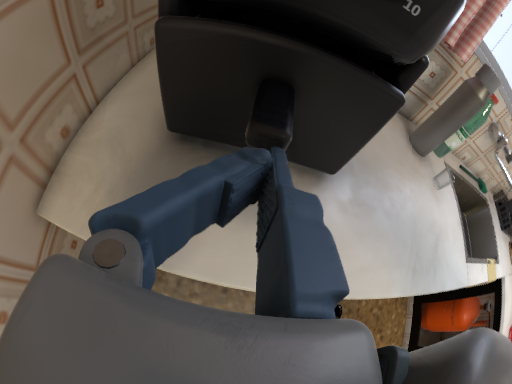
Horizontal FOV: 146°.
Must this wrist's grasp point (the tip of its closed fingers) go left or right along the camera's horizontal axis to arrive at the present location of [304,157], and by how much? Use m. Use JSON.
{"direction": "right", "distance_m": 0.057}

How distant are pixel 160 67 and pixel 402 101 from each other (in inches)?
9.34

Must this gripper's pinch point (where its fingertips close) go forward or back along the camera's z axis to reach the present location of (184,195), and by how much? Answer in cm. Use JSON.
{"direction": "back", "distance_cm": 7.4}

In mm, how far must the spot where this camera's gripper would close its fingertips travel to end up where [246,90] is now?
85

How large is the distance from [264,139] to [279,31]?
302 millimetres

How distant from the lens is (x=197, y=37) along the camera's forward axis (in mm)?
128

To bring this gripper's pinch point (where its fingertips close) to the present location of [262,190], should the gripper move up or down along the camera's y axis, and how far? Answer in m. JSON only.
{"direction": "down", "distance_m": 0.018}

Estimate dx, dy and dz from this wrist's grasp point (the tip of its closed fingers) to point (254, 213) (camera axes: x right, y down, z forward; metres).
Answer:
(-0.007, 0.045, 0.100)

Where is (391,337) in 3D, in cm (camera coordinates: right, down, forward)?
(94.6, 101.6, 91.6)

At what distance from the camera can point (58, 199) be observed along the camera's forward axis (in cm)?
18.4

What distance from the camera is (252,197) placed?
118 millimetres

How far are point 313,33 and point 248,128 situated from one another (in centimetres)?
30.3

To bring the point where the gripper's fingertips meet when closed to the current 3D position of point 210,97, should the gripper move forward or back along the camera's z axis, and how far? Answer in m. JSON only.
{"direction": "forward", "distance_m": 0.044}

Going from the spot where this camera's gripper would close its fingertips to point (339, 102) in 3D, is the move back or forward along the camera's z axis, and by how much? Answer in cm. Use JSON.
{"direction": "forward", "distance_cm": 2.3}

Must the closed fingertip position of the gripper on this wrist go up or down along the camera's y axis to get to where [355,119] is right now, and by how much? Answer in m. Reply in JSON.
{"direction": "up", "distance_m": 0.055}

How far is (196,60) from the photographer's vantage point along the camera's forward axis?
0.488 ft

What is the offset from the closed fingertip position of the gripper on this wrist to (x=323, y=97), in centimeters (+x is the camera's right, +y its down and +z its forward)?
(5.7, -6.9, 2.2)

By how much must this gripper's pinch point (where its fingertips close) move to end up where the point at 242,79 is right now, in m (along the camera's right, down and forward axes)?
(-0.018, -0.084, 0.021)

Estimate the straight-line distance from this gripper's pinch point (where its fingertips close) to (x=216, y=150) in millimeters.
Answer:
145

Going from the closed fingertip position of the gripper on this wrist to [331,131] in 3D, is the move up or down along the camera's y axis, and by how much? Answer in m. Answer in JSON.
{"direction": "up", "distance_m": 0.047}
